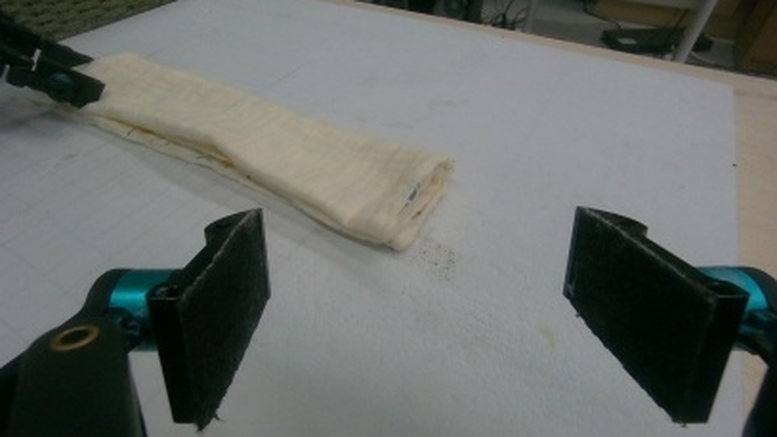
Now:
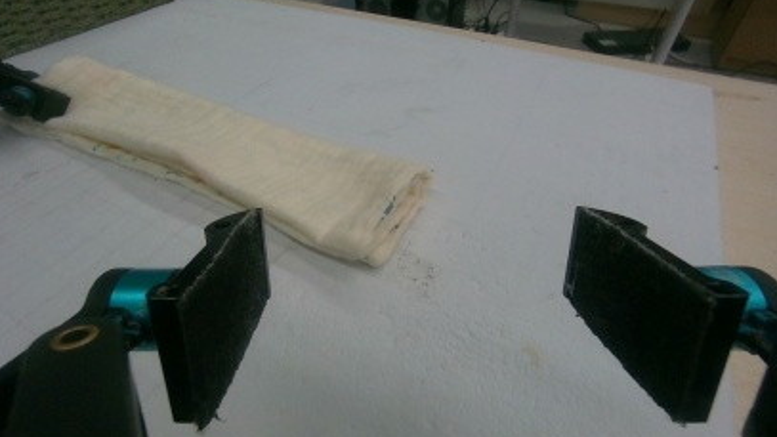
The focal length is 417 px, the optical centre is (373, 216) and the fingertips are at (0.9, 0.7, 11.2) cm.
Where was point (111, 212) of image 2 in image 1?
[146, 193]
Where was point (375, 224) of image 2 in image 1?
[399, 209]
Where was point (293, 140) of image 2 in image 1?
[319, 128]
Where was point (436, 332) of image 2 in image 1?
[456, 313]
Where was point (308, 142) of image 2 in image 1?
[333, 131]
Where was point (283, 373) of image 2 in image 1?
[311, 346]
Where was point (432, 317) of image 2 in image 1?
[452, 299]
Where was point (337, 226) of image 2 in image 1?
[362, 211]
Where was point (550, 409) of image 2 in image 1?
[565, 387]
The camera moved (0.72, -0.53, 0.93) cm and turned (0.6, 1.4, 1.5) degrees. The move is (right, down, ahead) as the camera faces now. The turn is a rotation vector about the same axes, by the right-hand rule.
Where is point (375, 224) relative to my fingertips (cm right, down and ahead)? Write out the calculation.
Same point in image 1: (399, 209)
Lens distortion: small
Without the rotation = (399, 209) rotated by (-0.6, -1.4, -1.5) degrees = (389, 213)
Parallax in x = 389 - 375 = 14 px
Pixels from centre = 389 - 373 = 16 px
Depth = (focal length × move right - pixels from centre × move ahead) / parallax = (417 × 0.72 - 16 × 0.93) / 14 = (300.24 - 14.88) / 14 = 285.36 / 14 = 20.4 cm
Right of the camera = (x - centre x) × depth / focal length = (375 - 373) × 20.4 / 417 = 0.1 cm
Down from the camera = (y - centre y) × depth / focal length = (224 - 216) × 20.4 / 417 = 0.4 cm
Offset = (right, down, depth) - fingertips = (0.1, 0.4, 20.4) - (0.9, 0.7, 11.2) = (-0.8, -0.3, 9.2) cm
Would the fingertips close on that exact spot? no
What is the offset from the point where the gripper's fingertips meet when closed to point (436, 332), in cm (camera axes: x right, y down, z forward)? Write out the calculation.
Same point in image 1: (456, 313)
Lens distortion: small
Without the rotation = (456, 313) rotated by (-0.6, -1.4, -1.5) degrees = (448, 315)
Parallax in y = 315 - 332 = -17 px
Pixels from centre = 315 - 216 = 99 px
Depth = (focal length × move down - pixels from centre × move ahead) / parallax = (417 × (-0.53) - 99 × 0.93) / (-17) = (-221.01 - 92.07) / (-17) = -313.08 / (-17) = 18.4 cm
Right of the camera = (x - centre x) × depth / focal length = (436 - 373) × 18.4 / 417 = 2.8 cm
Down from the camera = (y - centre y) × depth / focal length = (332 - 216) × 18.4 / 417 = 5.1 cm
Offset = (right, down, depth) - fingertips = (2.8, 5.1, 18.4) - (0.9, 0.7, 11.2) = (1.9, 4.4, 7.2) cm
Would the fingertips close on that exact spot? no
